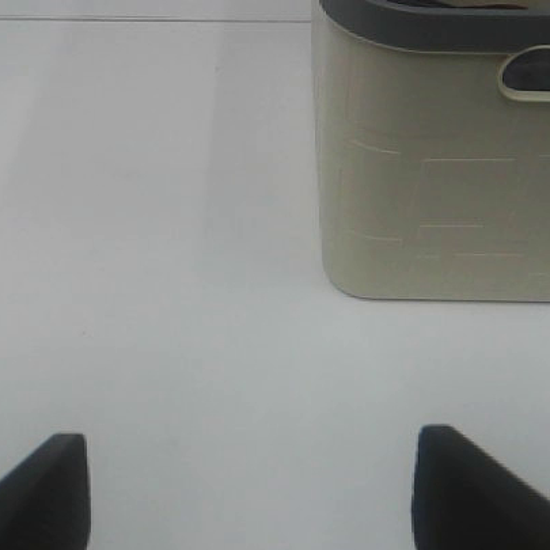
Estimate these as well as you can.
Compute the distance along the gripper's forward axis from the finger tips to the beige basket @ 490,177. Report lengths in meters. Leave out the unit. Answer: 0.245
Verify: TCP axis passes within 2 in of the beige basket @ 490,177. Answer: No.
